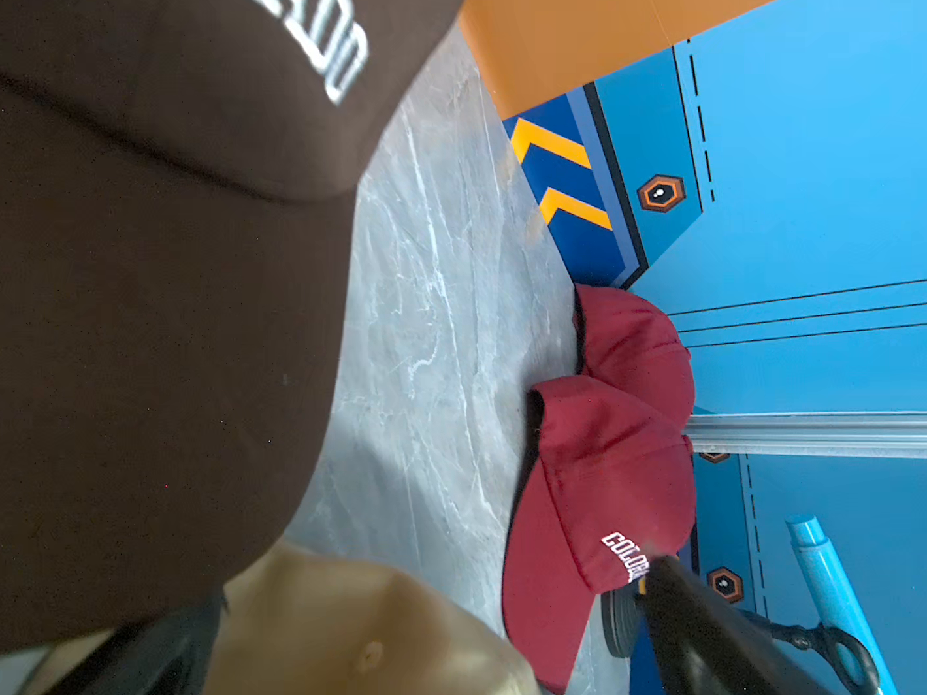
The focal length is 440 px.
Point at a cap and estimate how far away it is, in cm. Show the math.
Location: (605, 507)
Endpoints: (511, 524), (674, 553)
Size in pixels = sqrt((674 - 511)^2 + (553 - 524)^2) = 166 px
Physical size ≈ 13.3 cm
Depth = focal length * physical size / size in pixels = 440 * 13.3 / 166 = 35.3 cm
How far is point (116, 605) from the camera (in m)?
0.078
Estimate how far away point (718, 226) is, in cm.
47.8
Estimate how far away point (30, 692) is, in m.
0.114
